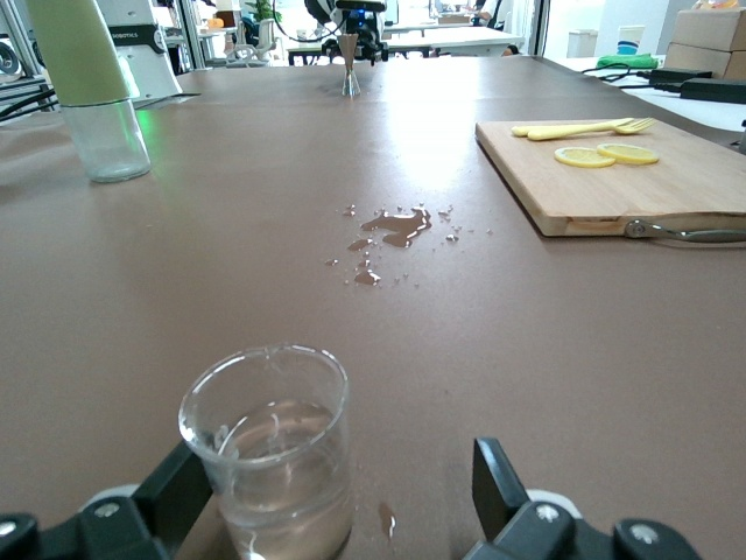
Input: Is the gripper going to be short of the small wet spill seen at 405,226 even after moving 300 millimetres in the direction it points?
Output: no
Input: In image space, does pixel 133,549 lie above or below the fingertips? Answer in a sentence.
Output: Pixel 133,549 appears below the fingertips in the photo.
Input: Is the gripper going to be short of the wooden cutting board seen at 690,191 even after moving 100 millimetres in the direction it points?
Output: yes
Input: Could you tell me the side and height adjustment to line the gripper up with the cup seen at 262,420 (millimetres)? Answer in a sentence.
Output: Translate 31 millimetres to the left and 9 millimetres up.
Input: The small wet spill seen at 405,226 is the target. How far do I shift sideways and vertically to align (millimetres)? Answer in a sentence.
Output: 37 millimetres to the right and 80 millimetres up should do it.
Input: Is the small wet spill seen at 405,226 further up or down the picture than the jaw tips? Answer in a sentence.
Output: In the picture, the small wet spill seen at 405,226 appears further up.
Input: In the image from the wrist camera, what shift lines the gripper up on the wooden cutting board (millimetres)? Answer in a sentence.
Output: I'd say 272 millimetres to the right and 109 millimetres up.
